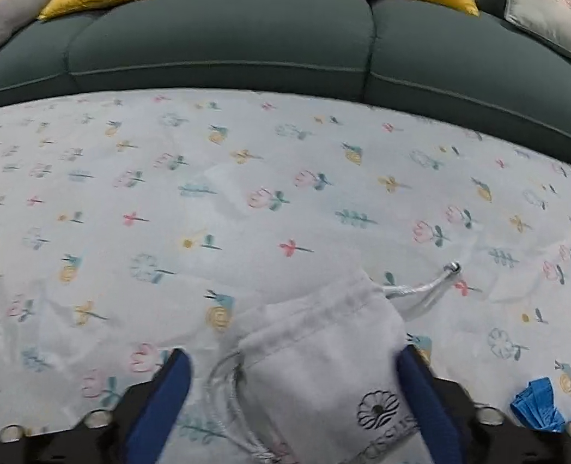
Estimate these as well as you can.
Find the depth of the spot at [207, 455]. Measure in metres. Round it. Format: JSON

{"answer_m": 0.11}

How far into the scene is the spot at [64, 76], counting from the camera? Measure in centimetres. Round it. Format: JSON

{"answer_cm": 64}

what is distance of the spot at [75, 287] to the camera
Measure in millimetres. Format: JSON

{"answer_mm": 159}

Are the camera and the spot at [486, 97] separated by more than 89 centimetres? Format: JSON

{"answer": false}

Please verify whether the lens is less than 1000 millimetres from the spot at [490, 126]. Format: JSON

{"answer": true}

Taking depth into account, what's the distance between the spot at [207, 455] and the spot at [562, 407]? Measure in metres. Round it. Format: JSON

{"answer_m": 0.18}

